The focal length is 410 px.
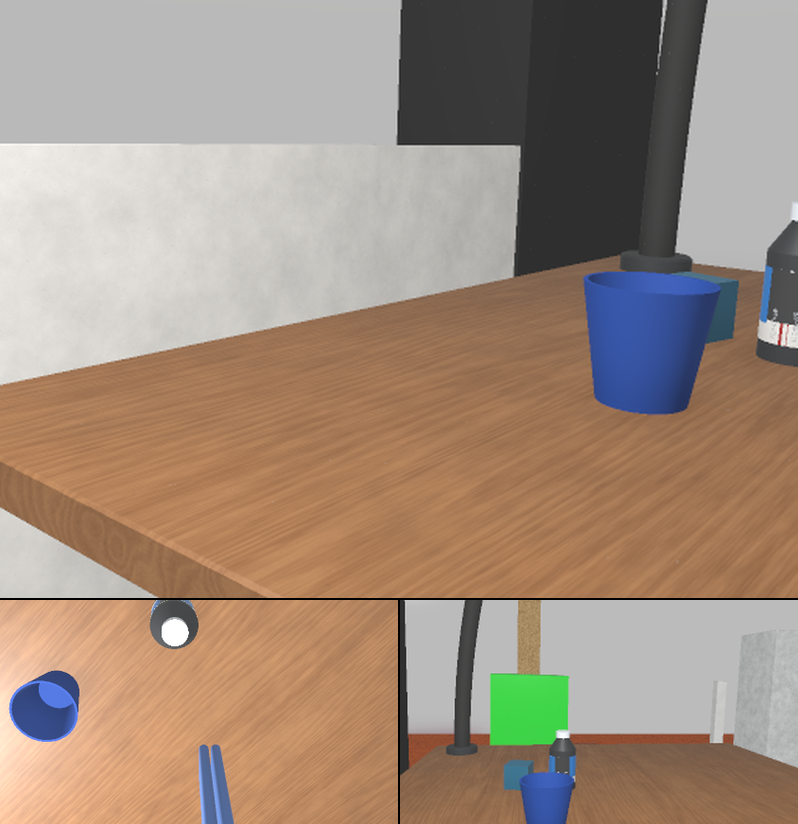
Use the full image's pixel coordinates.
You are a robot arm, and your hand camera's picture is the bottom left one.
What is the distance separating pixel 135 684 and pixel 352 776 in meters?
0.394

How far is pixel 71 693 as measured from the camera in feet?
1.748

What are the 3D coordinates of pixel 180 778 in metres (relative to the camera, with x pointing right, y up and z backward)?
(-0.030, -0.108, -0.681)

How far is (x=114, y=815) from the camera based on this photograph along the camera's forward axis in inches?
27.58

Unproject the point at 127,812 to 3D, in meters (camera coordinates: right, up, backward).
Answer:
(-0.119, -0.168, -0.700)

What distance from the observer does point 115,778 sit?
26.43 inches

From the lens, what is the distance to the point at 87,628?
569 millimetres

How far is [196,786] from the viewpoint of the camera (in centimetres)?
69.0

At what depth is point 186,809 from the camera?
707mm

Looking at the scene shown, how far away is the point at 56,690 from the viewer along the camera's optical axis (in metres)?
0.598

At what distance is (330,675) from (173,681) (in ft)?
0.775

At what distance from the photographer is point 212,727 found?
2.122 feet

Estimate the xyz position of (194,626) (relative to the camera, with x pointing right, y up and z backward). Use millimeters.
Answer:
(-5, 102, -486)

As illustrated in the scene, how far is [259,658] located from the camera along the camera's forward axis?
607 mm
